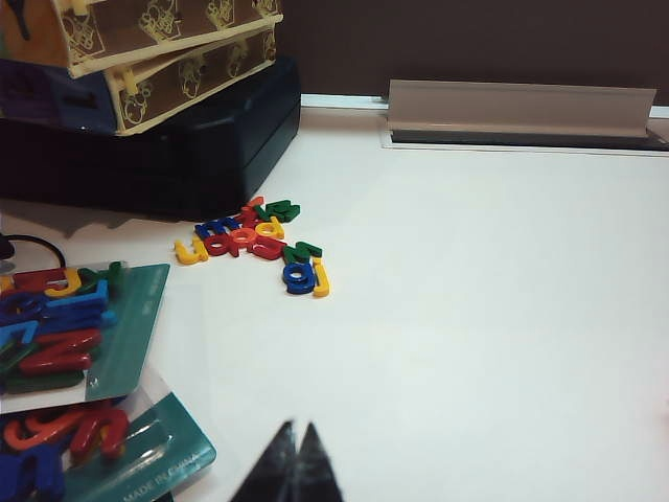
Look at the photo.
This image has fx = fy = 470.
3D dist point (x=247, y=192) to point (x=518, y=427): 30 cm.
3D dist the small coloured plastic letter magnets seen at (x=250, y=240) to the dark box seen at (x=168, y=157): 9 cm.
3D dist point (x=253, y=464) to point (x=521, y=394): 15 cm.
3D dist point (x=613, y=388) to point (x=619, y=300): 9 cm.
camera range gap the small coloured plastic letter magnets seen at (x=250, y=240) over point (x=85, y=401): 17 cm.
nearer the camera, point (x=619, y=300) or point (x=253, y=464): Point (x=253, y=464).
